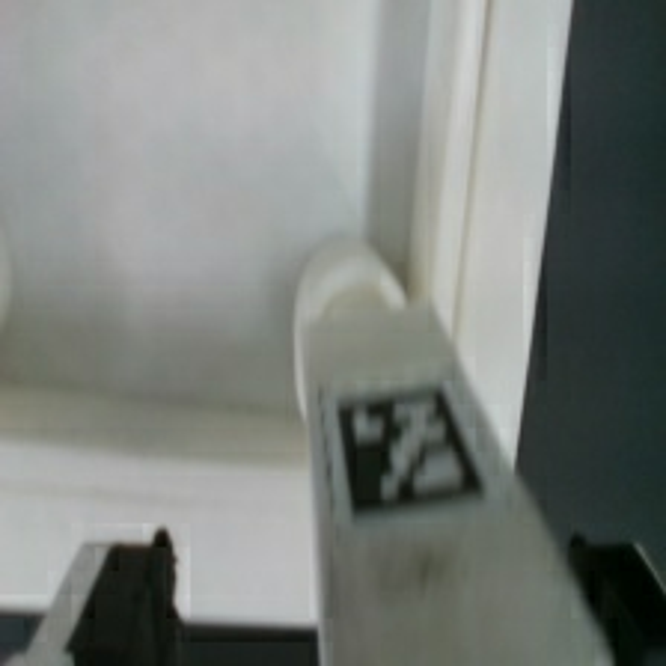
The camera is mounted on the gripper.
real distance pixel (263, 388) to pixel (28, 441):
6 cm.
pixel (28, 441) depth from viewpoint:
12 cm.
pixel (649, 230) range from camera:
16 cm.
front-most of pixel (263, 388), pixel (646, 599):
Pixel (646, 599).
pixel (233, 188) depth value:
14 cm.
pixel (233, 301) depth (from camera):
15 cm.
